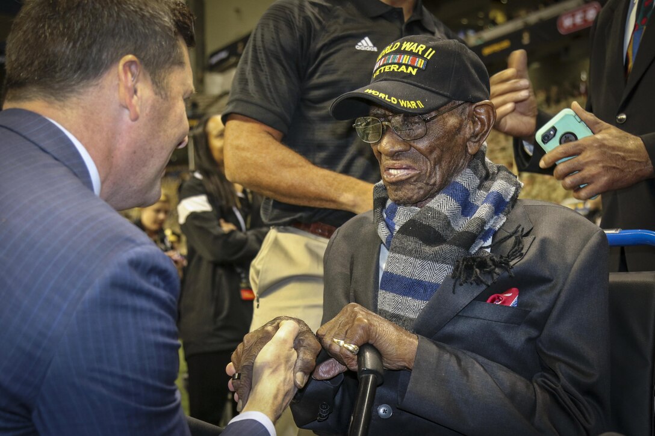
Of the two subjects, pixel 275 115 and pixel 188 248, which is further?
pixel 188 248

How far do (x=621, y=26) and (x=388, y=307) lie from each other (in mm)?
1729

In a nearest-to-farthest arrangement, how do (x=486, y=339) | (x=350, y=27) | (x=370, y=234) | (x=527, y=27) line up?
(x=486, y=339)
(x=370, y=234)
(x=350, y=27)
(x=527, y=27)

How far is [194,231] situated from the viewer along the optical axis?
169 inches

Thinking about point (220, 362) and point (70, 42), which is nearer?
point (70, 42)

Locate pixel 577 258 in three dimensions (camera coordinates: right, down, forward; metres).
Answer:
(0.67, 0.11, 1.76)

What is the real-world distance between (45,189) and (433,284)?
1106mm

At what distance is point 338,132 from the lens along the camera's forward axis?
2568 millimetres

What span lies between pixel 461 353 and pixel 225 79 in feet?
45.4

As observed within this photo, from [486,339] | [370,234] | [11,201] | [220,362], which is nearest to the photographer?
[11,201]

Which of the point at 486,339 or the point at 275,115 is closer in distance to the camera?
the point at 486,339

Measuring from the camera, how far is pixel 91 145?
4.55 ft

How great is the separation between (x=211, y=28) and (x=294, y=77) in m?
14.4

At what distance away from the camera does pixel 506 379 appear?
1.71 meters

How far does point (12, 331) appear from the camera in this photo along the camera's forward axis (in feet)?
3.59

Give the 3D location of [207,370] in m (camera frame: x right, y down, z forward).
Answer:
(-0.78, 0.98, 4.23)

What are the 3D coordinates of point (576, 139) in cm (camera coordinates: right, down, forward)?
(87, -27, 229)

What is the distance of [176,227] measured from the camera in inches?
556

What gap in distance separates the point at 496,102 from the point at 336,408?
1344mm

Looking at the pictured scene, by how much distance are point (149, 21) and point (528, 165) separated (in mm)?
1814

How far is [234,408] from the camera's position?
15.2 feet

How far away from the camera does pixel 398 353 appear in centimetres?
171

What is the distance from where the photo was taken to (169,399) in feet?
4.09
